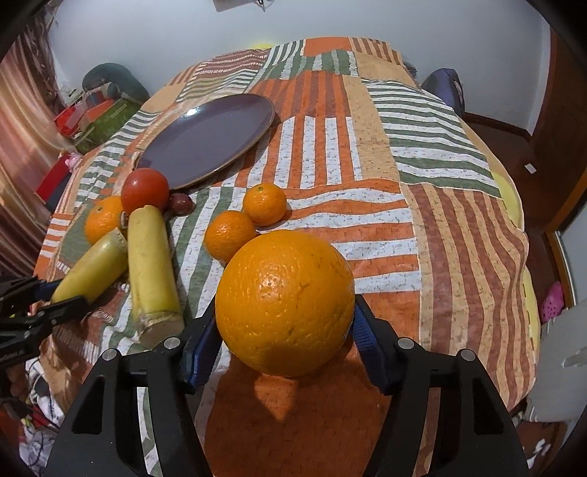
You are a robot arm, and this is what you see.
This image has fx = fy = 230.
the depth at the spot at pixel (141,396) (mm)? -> 90
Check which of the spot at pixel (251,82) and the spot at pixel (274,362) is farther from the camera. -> spot at pixel (251,82)
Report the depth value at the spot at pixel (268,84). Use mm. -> 331
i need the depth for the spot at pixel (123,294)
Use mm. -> 151
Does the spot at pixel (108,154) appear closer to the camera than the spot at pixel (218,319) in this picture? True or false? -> false
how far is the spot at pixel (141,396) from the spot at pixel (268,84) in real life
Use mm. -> 448
